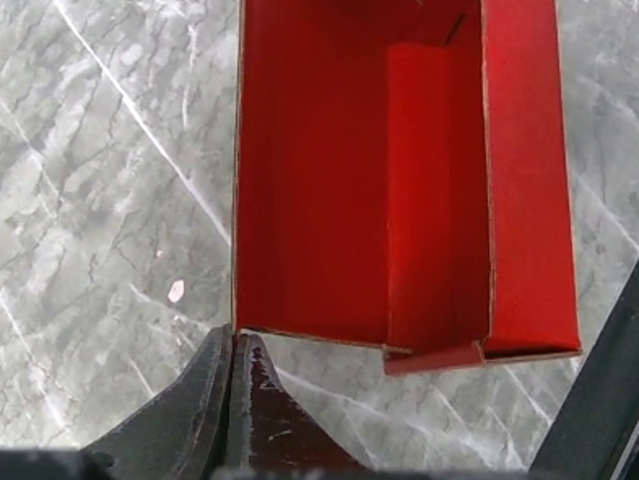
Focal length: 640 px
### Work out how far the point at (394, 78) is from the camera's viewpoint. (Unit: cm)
Around 23.9 cm.

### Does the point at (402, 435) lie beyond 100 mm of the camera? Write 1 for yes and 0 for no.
1

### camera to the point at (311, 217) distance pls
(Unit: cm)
19.0 cm or so.

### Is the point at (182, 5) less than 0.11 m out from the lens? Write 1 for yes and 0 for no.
0

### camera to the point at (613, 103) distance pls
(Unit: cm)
Maybe 26.6 cm.

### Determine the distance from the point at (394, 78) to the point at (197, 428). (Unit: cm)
roughly 18.0 cm

